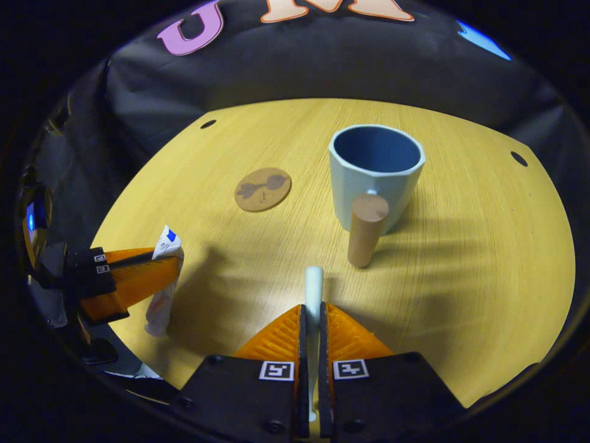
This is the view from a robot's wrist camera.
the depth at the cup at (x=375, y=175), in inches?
Roughly 4.8 inches
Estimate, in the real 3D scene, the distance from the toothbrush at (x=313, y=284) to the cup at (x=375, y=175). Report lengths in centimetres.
Roughly 9.9 centimetres
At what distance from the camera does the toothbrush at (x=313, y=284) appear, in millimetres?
Roughly 141 millimetres
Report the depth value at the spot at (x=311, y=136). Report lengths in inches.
Roughly 12.9 inches
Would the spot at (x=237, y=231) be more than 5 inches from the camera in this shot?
Yes
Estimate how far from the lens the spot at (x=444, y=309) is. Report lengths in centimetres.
Roughly 13.1 centimetres
